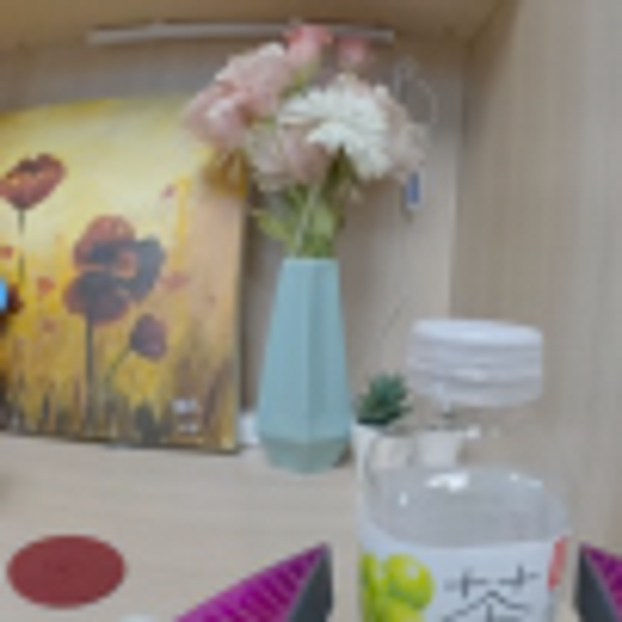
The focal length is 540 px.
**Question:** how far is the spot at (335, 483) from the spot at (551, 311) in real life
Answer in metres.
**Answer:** It comes to 0.261m.

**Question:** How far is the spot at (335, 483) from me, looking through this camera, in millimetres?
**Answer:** Looks like 486mm.

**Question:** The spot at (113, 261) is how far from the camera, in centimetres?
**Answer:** 57.1cm or so.

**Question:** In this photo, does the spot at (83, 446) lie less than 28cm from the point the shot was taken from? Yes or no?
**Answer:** No

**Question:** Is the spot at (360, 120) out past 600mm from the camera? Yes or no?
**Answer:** No

